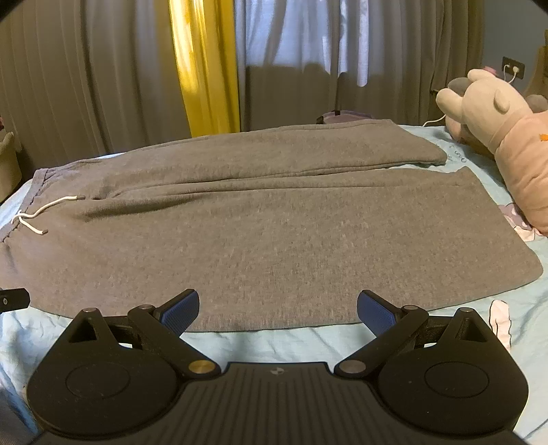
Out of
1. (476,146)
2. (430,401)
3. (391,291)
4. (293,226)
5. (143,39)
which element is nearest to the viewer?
(430,401)

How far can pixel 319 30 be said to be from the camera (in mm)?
1045

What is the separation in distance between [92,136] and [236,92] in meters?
0.937

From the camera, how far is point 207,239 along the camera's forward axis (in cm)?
30.4

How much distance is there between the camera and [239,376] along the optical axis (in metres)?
0.053

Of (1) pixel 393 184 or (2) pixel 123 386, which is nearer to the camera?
(2) pixel 123 386

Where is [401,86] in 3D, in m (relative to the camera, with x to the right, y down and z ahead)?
(0.763, -0.855, 1.218)

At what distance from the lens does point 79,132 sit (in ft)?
3.835

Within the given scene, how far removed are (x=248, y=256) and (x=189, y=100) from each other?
4.200 feet

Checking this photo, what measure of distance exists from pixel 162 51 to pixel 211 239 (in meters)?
1.302

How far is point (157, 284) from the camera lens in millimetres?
257

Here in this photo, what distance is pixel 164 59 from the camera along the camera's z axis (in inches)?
41.39

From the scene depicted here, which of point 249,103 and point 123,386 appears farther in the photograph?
point 249,103

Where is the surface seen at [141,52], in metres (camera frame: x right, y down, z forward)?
(-0.714, -0.951, 0.996)

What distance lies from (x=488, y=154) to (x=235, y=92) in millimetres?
1176

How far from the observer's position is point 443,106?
440 millimetres

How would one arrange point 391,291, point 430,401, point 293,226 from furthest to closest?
point 293,226 → point 391,291 → point 430,401

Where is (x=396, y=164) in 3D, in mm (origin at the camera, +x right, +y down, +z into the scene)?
(210, -110, 396)

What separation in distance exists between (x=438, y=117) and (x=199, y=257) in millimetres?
1644

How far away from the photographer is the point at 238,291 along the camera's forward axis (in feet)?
0.814

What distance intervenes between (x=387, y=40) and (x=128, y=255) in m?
1.600

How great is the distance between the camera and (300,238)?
0.970 ft

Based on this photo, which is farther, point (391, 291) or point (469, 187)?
point (469, 187)
